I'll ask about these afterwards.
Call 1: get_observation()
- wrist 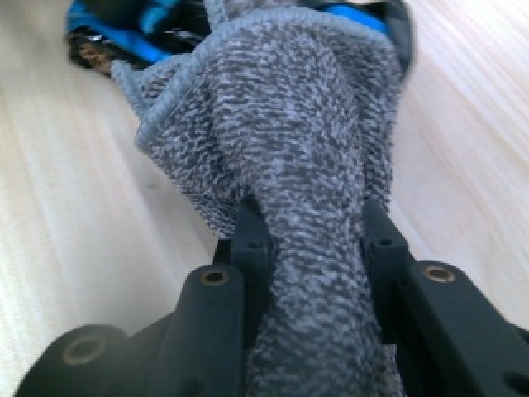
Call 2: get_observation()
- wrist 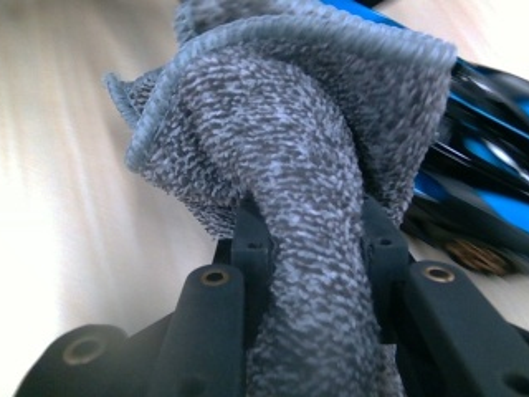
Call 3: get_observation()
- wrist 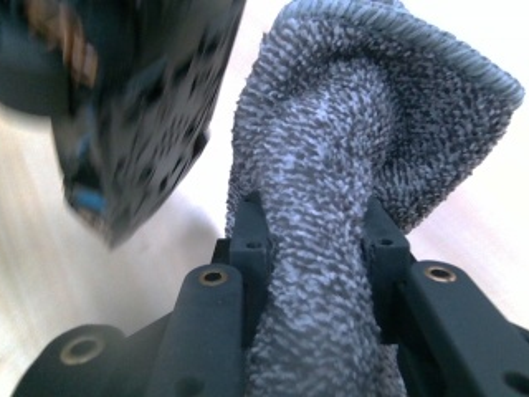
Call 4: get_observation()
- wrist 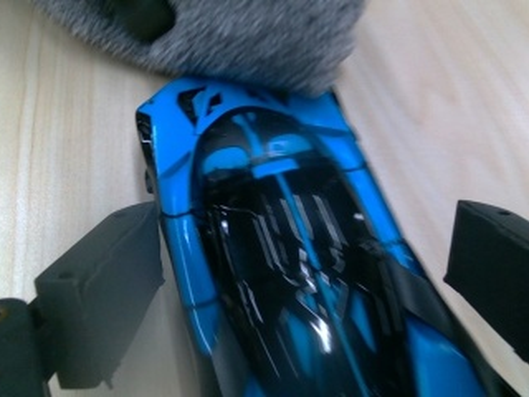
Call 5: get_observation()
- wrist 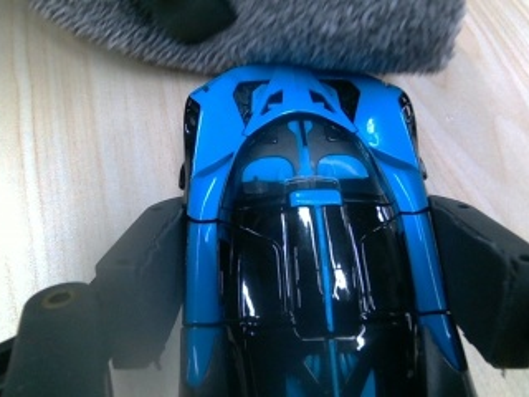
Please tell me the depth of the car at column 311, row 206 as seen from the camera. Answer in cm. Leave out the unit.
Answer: 7.4
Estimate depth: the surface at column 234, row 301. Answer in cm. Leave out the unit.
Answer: 7.1
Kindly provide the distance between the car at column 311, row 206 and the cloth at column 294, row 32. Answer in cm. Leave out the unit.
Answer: 6.0
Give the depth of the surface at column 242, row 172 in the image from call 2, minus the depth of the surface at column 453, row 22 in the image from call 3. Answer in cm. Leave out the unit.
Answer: -23.7
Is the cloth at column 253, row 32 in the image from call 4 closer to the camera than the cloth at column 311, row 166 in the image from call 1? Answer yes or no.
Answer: no
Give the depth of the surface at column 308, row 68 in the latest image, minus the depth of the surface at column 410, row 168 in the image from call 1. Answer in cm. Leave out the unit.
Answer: -5.0
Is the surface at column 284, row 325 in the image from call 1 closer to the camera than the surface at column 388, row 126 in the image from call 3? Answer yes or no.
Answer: yes
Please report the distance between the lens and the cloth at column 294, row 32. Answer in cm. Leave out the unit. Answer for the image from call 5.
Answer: 10.6
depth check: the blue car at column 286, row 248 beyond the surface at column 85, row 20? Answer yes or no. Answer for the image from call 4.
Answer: no
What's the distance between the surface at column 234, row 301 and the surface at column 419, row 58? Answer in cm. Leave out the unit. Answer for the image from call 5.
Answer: 8.2
